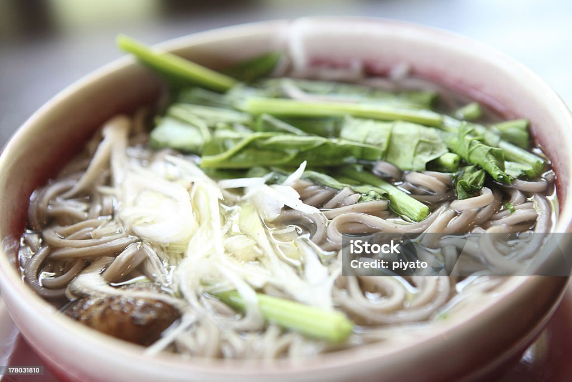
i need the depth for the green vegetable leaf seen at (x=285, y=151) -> Close to 252 millimeters.
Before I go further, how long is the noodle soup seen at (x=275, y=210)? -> Estimated 158 millimeters.
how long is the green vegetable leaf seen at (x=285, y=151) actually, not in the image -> 54 millimeters end to end.
